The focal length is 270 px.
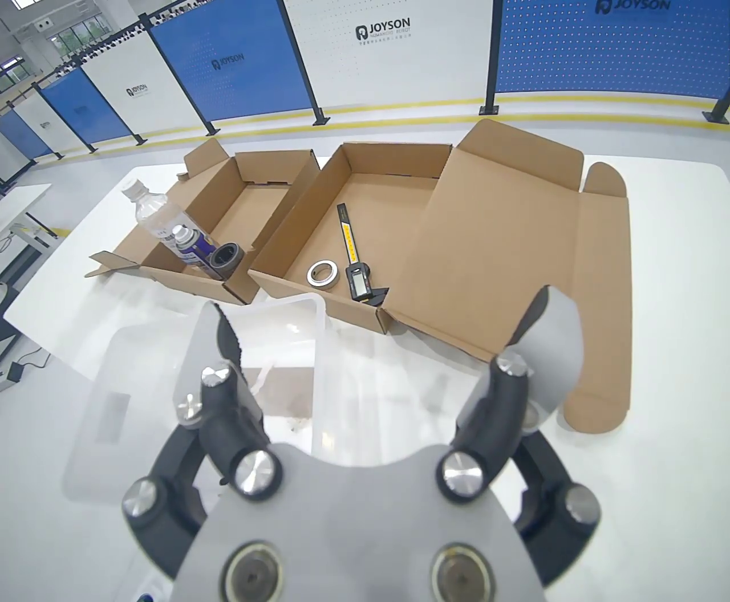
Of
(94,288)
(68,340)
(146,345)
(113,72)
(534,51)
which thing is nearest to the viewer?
(146,345)

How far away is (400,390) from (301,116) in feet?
9.955

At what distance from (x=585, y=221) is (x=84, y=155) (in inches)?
249.30

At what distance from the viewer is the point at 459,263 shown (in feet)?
1.081

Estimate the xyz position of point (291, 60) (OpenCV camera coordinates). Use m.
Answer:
(-0.609, -1.940, 2.217)

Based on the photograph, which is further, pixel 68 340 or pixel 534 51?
pixel 534 51

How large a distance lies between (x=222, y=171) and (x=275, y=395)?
1.657 feet

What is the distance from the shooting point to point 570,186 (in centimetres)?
40.7

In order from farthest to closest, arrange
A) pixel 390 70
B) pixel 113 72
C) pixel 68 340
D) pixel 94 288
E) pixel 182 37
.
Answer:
pixel 113 72, pixel 182 37, pixel 390 70, pixel 94 288, pixel 68 340

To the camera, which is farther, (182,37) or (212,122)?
(212,122)

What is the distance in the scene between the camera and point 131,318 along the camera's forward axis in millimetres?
500

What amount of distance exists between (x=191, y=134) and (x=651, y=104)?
14.176ft

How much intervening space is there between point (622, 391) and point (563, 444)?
3.19 inches

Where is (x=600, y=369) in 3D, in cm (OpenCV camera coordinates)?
(24.9, 8.4, 27.5)

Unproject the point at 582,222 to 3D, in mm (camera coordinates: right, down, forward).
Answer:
(310, -96, 374)

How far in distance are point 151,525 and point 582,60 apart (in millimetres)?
2626

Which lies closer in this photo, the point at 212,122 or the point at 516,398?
the point at 516,398

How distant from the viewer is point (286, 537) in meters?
0.049

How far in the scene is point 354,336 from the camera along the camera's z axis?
14.66 inches

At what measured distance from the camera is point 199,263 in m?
0.444

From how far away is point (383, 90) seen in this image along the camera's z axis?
7.258ft

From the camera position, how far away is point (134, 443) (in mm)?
362

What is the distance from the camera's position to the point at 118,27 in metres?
2.360
